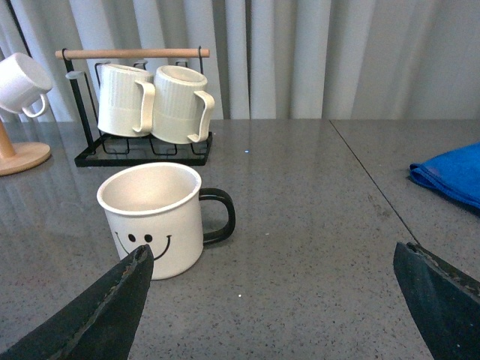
- How wide is the cup @ column 154, row 217, for grasping purposes?
[A] 16.1 cm [B] 22.5 cm [C] 11.5 cm
- [C] 11.5 cm
- Straight-line distance, the blue cloth @ column 451, row 173 to the cup @ column 154, row 217?
[A] 41.6 cm [B] 181.7 cm [C] 379.5 cm [D] 87.0 cm
- [A] 41.6 cm
